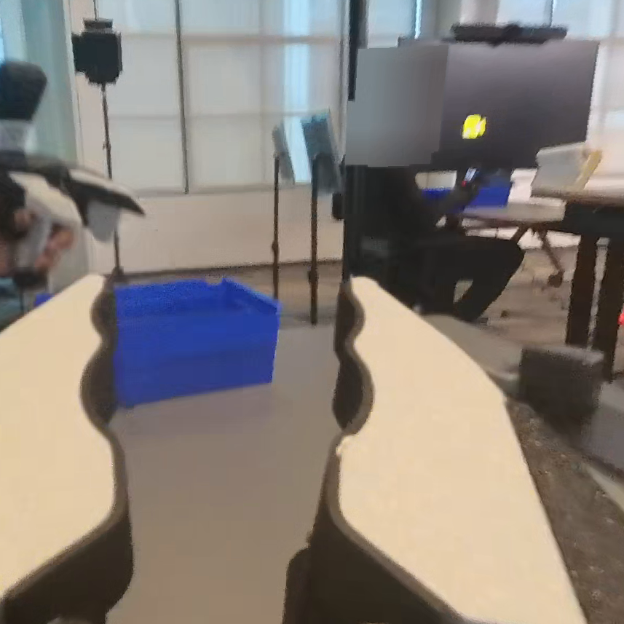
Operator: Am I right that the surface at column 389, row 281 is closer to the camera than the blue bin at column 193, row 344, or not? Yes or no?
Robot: No.
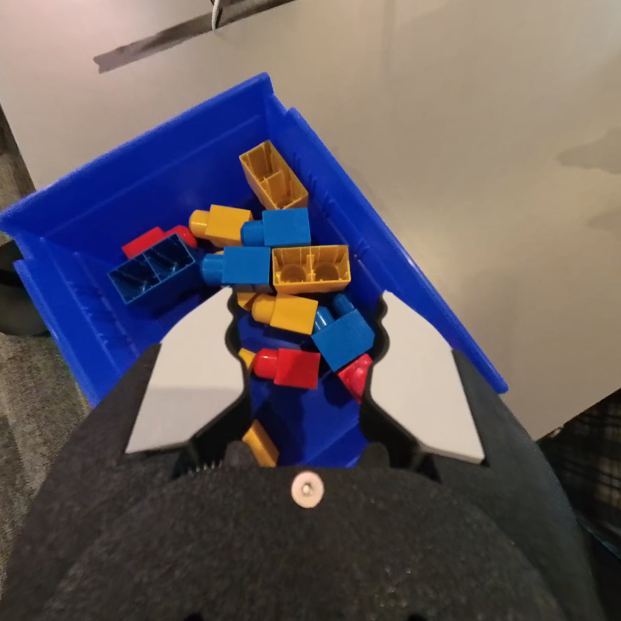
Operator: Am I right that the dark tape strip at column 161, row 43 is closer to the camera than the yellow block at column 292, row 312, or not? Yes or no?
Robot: No.
